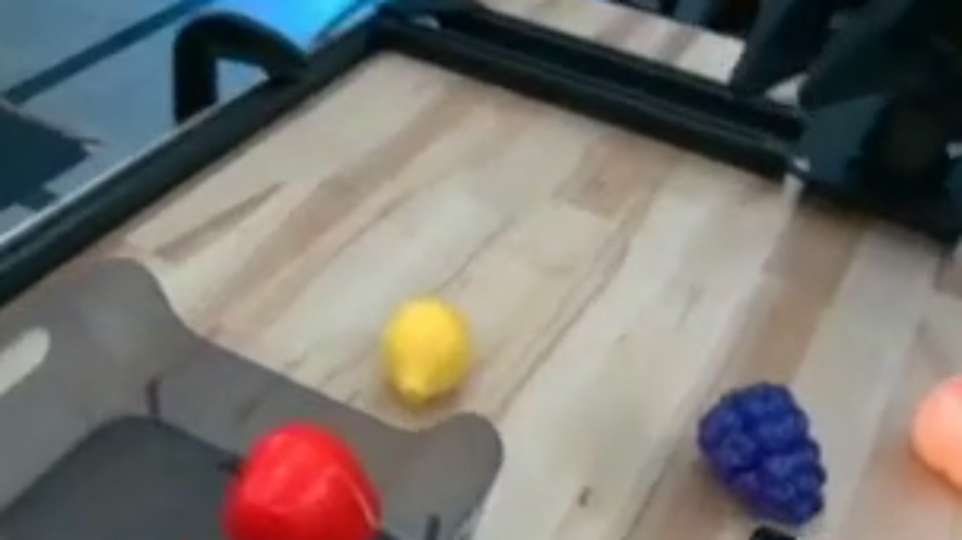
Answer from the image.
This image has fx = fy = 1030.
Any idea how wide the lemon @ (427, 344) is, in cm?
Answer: 3.8 cm
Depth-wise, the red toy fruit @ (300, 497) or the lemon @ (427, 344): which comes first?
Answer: The red toy fruit
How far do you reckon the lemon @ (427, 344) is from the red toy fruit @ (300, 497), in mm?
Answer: 122 mm
